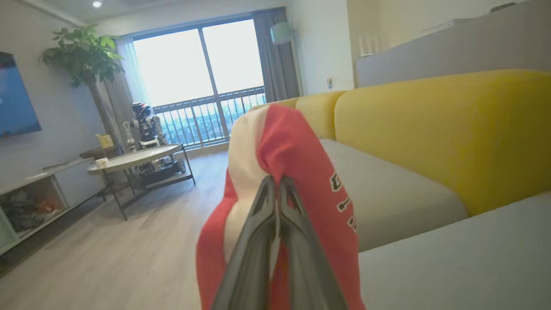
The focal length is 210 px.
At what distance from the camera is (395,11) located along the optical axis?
4.970ft

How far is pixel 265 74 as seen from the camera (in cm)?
353.4

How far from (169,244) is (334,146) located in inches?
46.71

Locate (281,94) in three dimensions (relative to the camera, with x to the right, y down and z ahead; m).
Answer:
(0.082, -1.214, 3.629)

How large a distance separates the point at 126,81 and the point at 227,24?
188.6 cm

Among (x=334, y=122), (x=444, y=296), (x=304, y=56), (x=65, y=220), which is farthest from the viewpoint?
(x=304, y=56)

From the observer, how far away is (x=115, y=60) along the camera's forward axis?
2.710 meters

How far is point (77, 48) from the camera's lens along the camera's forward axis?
2.280m

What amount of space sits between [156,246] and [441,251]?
1.413 m

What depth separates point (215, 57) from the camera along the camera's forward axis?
358.4cm

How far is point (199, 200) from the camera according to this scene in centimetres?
184.1

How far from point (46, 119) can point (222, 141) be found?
2.334 meters

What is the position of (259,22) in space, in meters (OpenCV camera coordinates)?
(-0.282, -2.322, 3.381)

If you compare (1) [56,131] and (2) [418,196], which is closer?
(2) [418,196]

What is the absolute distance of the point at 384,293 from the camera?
33.2 cm

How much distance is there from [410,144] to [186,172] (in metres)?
2.447

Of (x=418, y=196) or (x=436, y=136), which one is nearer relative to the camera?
(x=418, y=196)

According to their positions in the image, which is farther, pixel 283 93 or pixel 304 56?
pixel 283 93

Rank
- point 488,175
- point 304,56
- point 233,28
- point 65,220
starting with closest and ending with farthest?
point 488,175 < point 65,220 < point 304,56 < point 233,28

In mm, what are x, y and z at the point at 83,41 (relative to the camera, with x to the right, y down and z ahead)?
(-2223, -1417, 2283)

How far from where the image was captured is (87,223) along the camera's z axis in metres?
1.788

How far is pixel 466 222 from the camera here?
1.488 ft

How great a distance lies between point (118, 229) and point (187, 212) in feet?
1.760
